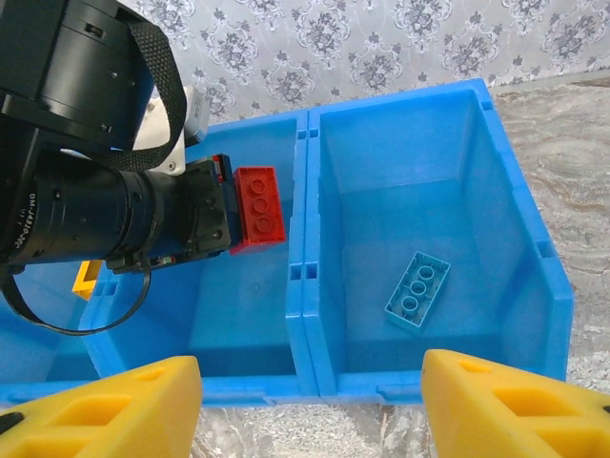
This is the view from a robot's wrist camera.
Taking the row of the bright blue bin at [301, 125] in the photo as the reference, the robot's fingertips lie below it.
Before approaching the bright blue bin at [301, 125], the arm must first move 0.2 in left and 0.6 in up.
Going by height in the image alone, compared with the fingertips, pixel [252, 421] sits lower.
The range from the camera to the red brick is 10.8 in.
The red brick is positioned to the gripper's left.
